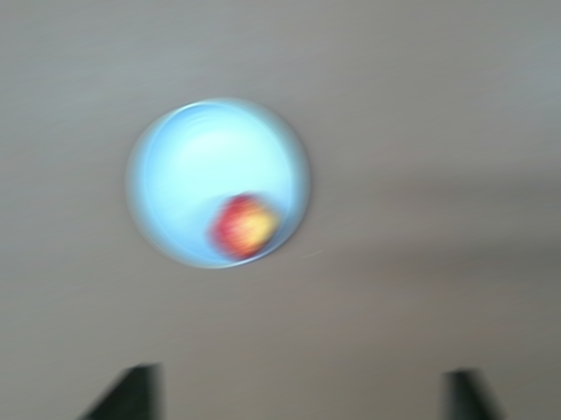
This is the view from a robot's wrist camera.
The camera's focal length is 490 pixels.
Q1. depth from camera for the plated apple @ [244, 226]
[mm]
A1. The plated apple @ [244, 226] lies at roughly 550 millimetres from the camera.

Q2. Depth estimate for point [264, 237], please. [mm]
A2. Point [264, 237] appears at a camera distance of 563 millimetres.

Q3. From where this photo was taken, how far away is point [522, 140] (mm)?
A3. Point [522, 140] appears at a camera distance of 575 millimetres.

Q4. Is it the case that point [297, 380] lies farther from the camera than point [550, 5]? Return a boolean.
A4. true

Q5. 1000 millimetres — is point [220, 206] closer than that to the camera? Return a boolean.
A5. true

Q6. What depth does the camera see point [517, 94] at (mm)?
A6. In this image, the depth of point [517, 94] is roughly 567 millimetres.

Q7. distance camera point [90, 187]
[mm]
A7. The z-distance from the camera to point [90, 187] is 636 millimetres.

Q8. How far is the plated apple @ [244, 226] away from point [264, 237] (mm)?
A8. The Euclidean distance from the plated apple @ [244, 226] to point [264, 237] measures 29 millimetres.

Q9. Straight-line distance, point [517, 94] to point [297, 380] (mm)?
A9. distance from point [517, 94] to point [297, 380] is roughly 460 millimetres

